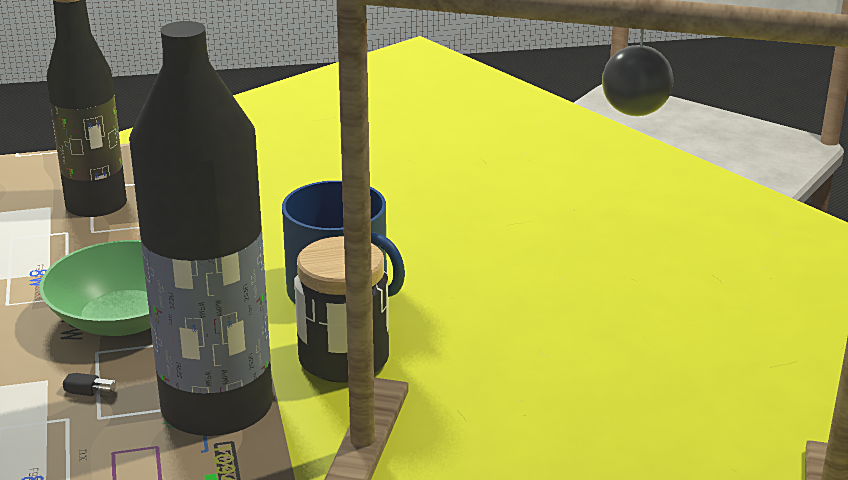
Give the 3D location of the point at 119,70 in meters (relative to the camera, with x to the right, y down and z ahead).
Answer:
(-0.782, -0.435, 3.553)

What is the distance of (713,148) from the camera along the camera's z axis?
2163 mm

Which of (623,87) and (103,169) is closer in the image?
(623,87)

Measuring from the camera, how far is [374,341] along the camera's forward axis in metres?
1.098

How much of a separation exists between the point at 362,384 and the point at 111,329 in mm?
255

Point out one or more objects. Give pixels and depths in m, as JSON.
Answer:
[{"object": "ball", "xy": [637, 80], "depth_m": 0.816}, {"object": "plug", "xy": [88, 385], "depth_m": 1.088}]

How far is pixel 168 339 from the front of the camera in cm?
101.6

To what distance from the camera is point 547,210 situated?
1360 mm

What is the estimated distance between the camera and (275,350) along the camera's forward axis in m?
1.150

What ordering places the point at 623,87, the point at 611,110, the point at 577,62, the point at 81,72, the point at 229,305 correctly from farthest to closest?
the point at 577,62
the point at 611,110
the point at 81,72
the point at 229,305
the point at 623,87

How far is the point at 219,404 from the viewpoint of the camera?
3.404 ft

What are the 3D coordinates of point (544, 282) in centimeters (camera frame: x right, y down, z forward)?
(10.8, 3.8, 124.4)

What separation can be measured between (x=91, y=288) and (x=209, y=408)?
235 millimetres

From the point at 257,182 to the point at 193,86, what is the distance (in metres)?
0.091

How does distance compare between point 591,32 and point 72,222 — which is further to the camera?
point 591,32

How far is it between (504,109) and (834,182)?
1700 mm

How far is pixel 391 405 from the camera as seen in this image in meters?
1.065

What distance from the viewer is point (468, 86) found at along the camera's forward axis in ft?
5.317
